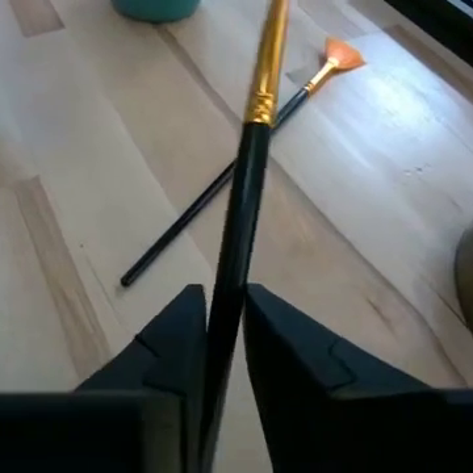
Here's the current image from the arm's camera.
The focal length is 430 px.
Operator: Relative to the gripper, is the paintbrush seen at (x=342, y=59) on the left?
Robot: No.
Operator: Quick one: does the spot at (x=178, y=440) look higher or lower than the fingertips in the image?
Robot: The spot at (x=178, y=440) is lower in the image.
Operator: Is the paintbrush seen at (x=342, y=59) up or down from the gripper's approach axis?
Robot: It's up in the gripper's frame.
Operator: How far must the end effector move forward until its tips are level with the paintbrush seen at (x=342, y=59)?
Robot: It's 5.8 in.
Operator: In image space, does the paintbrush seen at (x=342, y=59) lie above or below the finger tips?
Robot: In the image, the paintbrush seen at (x=342, y=59) is above the finger tips.
